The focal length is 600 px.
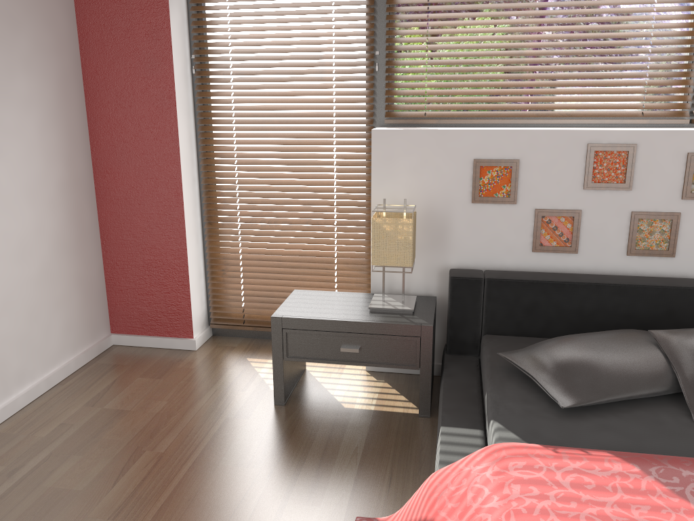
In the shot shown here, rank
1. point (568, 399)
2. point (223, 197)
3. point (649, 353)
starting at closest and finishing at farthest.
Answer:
point (568, 399), point (649, 353), point (223, 197)

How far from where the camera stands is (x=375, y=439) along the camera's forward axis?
243cm

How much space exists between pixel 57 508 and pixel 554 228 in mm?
2268

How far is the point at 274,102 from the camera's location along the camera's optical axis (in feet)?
10.1

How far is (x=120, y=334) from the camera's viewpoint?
339 cm

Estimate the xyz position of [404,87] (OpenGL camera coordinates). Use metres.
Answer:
(0.28, 0.85, -2.96)

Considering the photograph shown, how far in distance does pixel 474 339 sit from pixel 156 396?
4.90 feet

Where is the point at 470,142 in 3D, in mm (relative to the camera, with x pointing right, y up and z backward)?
(554, 533, -2707)

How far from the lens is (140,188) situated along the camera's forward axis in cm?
316

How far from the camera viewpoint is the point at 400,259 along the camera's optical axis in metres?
2.59

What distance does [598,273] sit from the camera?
2.75 meters

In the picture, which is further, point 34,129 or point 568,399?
point 34,129

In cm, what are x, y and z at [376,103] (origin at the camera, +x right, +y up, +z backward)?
(15, 79, -304)

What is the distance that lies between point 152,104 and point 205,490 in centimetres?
190

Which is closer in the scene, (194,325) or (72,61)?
(72,61)

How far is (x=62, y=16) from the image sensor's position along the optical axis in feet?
9.46

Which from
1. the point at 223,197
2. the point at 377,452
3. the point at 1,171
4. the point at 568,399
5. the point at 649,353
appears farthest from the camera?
the point at 223,197

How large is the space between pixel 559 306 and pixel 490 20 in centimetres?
138

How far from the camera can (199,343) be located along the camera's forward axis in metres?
3.36

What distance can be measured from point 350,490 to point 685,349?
1284 mm

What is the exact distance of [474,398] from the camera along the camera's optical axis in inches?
93.3

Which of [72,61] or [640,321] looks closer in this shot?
[640,321]

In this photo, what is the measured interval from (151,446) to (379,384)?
1078mm
